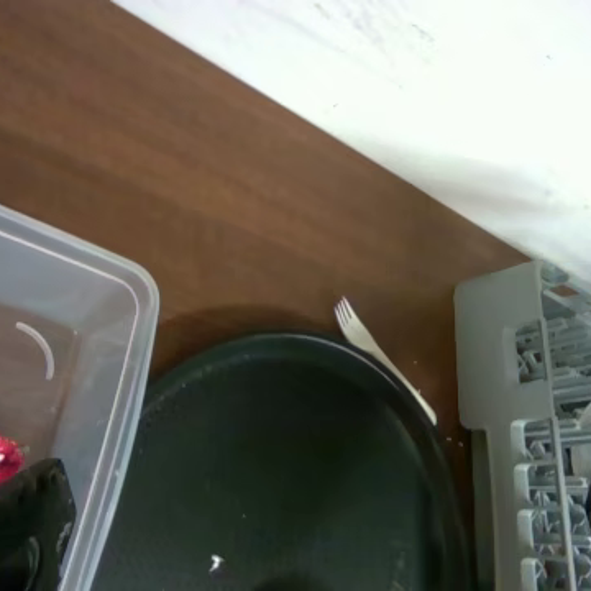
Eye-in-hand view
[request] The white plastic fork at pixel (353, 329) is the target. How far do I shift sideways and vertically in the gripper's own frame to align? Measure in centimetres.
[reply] The sideways and vertical offset from the gripper's axis to the white plastic fork at pixel (353, 329) is 1.8 centimetres right and 17.2 centimetres down.
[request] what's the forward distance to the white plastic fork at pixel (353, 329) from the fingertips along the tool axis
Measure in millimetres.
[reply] Around 359 millimetres forward.
